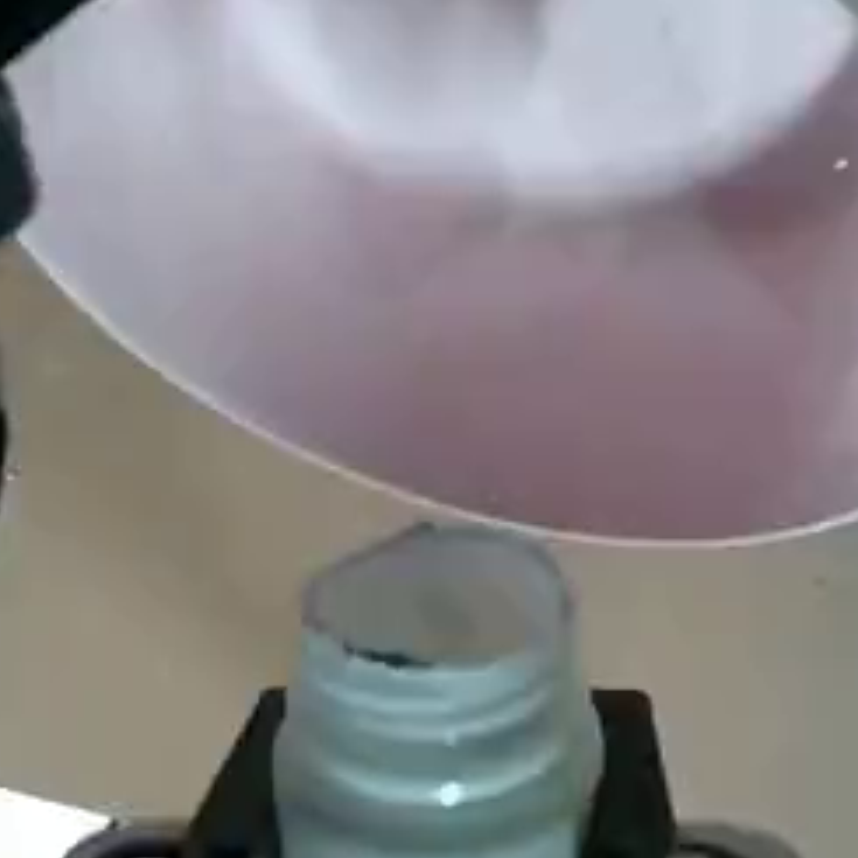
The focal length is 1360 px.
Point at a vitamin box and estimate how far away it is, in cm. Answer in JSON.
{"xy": [429, 842], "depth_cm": 12.0}
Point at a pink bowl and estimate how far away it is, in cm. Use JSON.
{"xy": [562, 264], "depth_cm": 20.4}
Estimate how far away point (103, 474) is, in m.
0.487
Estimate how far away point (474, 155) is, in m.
0.202
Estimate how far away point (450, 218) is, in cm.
20.6
